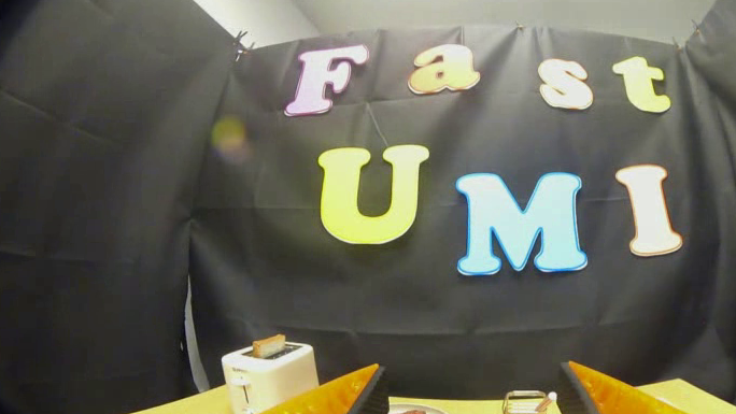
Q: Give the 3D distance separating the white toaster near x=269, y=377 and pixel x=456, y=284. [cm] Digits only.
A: 51.1
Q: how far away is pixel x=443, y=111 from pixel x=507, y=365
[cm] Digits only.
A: 82.5
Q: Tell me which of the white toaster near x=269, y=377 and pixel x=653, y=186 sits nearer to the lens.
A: white toaster near x=269, y=377
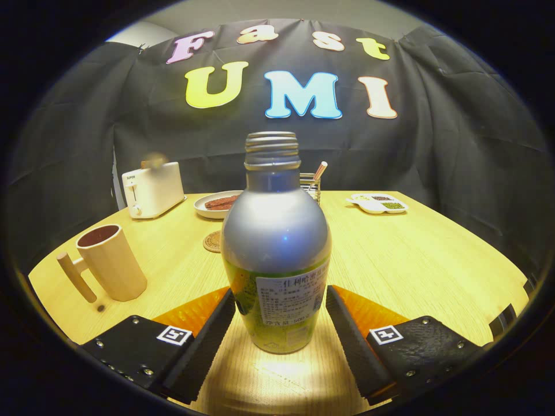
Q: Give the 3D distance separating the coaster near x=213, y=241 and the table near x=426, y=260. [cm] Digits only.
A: 37.2
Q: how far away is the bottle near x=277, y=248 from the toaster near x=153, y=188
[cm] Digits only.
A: 54.9
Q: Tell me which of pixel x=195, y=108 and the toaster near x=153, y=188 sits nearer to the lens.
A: toaster near x=153, y=188
